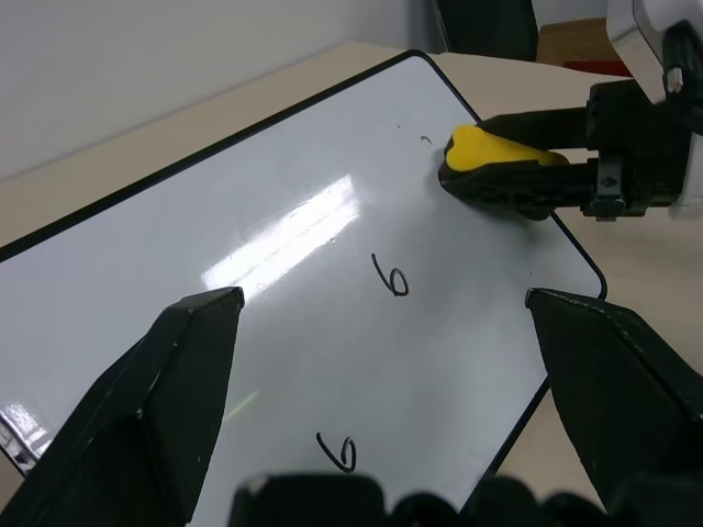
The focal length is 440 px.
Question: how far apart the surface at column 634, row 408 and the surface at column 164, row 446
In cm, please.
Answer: I'd say 7.2 cm.

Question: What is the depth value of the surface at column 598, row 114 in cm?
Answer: Roughly 21.4 cm from the viewpoint.

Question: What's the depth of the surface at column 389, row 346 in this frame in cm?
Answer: It's roughly 20.4 cm from the lens.

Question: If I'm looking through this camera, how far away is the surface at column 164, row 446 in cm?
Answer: Close to 6.3 cm.

